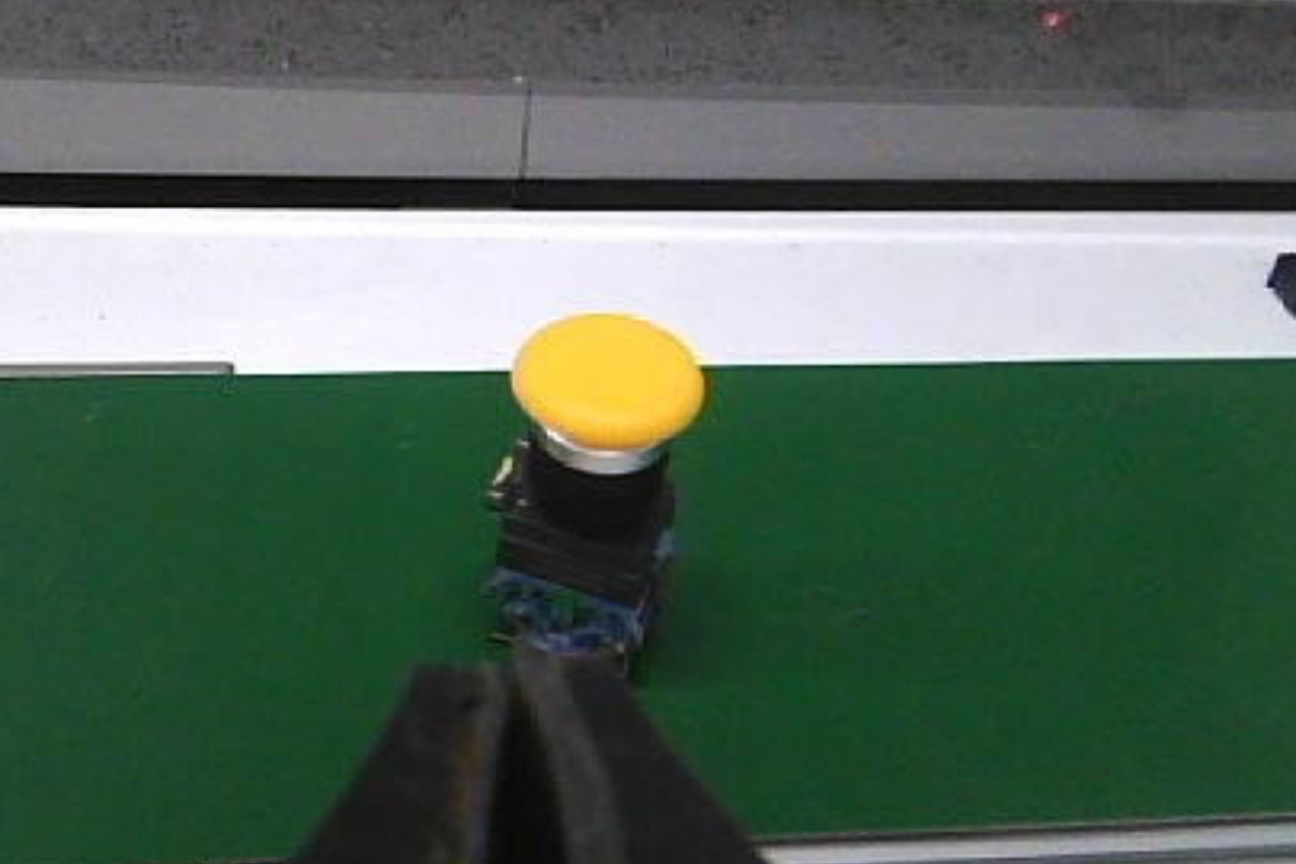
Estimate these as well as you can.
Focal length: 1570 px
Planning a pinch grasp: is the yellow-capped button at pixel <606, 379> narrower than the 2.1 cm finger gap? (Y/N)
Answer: N
